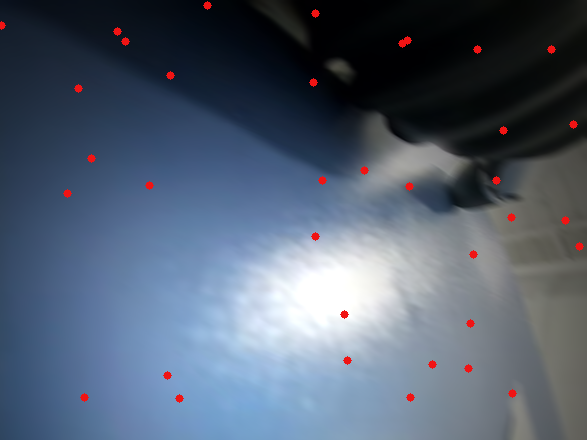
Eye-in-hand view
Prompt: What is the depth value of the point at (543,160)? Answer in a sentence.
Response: Along the camera's viewing axis, the point at (543,160) is 89 mm out.

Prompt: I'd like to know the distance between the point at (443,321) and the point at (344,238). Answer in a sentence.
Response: distance from the point at (443,321) to the point at (344,238) is roughly 45 mm

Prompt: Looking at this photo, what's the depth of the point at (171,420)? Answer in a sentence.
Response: From the lens, the point at (171,420) is about 34 mm away.

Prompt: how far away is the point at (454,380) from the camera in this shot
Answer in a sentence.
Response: The point at (454,380) appears at a camera distance of 81 mm.

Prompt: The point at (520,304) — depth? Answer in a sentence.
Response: Measured from the camera, the point at (520,304) is 139 mm away.

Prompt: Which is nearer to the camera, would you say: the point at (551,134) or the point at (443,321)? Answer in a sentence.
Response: Of the point at (551,134) and the point at (443,321), the shallower in depth is the point at (551,134).

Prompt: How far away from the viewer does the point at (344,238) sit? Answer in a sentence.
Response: Relative to the camera, the point at (344,238) sits at a depth of 65 mm.

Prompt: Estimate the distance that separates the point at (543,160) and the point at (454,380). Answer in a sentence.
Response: Taking depth into account, the point at (543,160) and the point at (454,380) are 72 mm apart.

